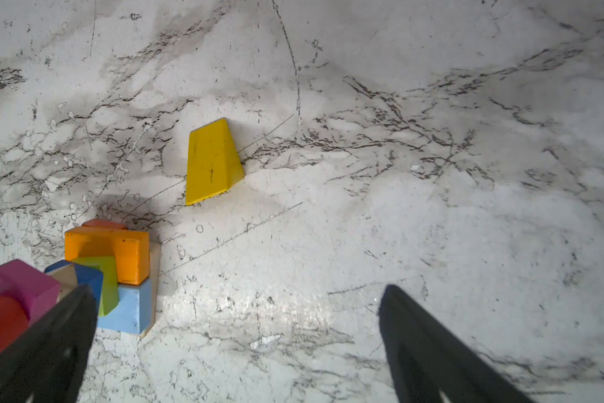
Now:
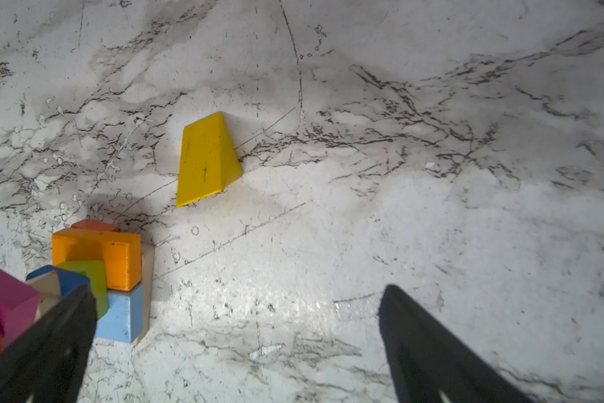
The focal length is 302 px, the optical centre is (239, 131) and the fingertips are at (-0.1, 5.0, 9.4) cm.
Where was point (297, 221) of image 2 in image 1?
[295, 219]
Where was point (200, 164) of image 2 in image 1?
[207, 165]
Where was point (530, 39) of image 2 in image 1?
[502, 56]
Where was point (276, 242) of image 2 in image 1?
[275, 238]
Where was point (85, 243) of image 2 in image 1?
[96, 240]
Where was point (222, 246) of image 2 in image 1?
[225, 242]
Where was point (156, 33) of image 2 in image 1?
[164, 44]
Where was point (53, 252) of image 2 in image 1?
[65, 249]
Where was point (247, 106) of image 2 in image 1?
[249, 112]
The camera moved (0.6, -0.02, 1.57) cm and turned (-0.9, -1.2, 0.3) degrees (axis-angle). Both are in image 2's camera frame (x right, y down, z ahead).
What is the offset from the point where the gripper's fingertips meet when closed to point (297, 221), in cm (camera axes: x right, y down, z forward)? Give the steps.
Same point in image 1: (295, 219)
Lens distortion: small
Without the rotation = (295, 219) rotated by (0.9, 1.2, -0.3) degrees = (302, 214)
Shift in y = 214 - 221 = -7 px, too small to triangulate
Depth ≈ 18.4 cm
Right of the camera ≈ 3.6 cm
Down from the camera ≈ 5.1 cm
From the fingertips = (right, down, depth) - fingertips = (3.6, 5.1, 18.4) - (-0.1, 5.0, 9.4) = (3.7, 0.1, 9.0) cm
If I closed now, would that point be between the fingertips? no
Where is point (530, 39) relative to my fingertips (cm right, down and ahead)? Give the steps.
Same point in image 1: (502, 56)
Lens distortion: small
Without the rotation = (502, 56) rotated by (0.9, 1.2, -0.3) degrees = (514, 48)
Shift in x = 514 - 530 = -16 px
Pixels from centre = 514 - 239 = 275 px
Depth = (focal length · move right - pixels from centre · move ahead) / shift = (302 · 0.6 - 275 · 1.57) / (-16) = (181.2 - 431.75) / (-16) = -250.55 / (-16) = 15.7 cm
Right of the camera ≈ 15.2 cm
Down from the camera ≈ -4.5 cm
From the fingertips = (right, down, depth) - fingertips = (15.2, -4.5, 15.7) - (-0.1, 5.0, 9.4) = (15.3, -9.5, 6.3) cm
If I closed now, would that point be between the fingertips? no
